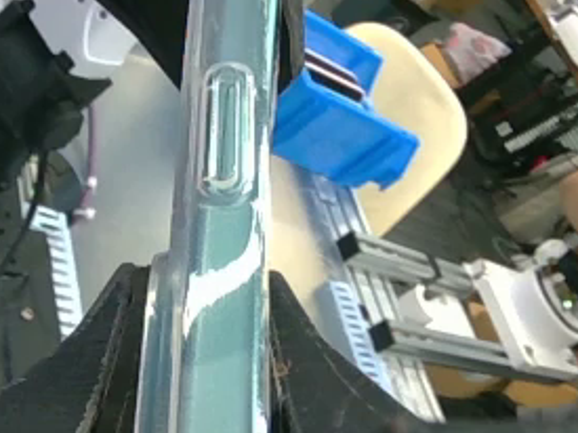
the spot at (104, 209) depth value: 68.9 cm
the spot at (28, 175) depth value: 63.1 cm
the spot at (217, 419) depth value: 8.4 cm
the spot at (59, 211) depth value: 64.7 cm
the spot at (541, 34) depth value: 343.6 cm
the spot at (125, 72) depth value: 82.0 cm
